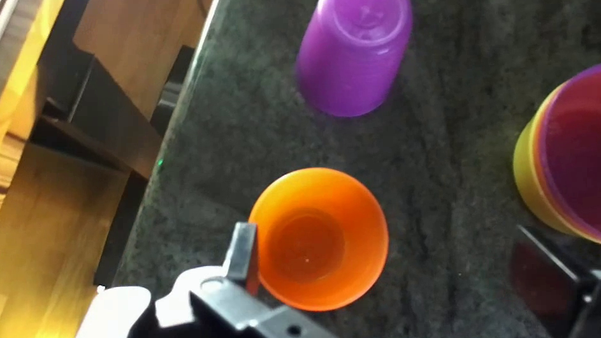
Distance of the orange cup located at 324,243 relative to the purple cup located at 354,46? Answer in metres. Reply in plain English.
0.136 metres or so.

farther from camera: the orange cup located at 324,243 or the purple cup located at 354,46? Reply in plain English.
The orange cup lies farther out.

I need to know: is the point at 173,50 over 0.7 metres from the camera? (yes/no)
Yes.

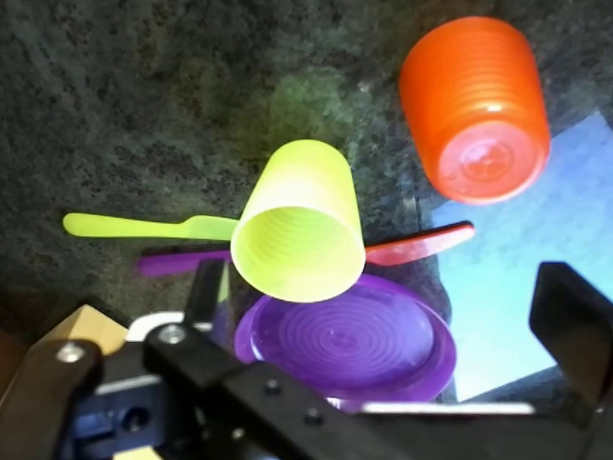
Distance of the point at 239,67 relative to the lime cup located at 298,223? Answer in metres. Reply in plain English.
0.104 metres or so.

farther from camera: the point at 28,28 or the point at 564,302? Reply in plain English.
The point at 28,28 lies farther out.

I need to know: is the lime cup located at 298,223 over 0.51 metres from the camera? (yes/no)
No.

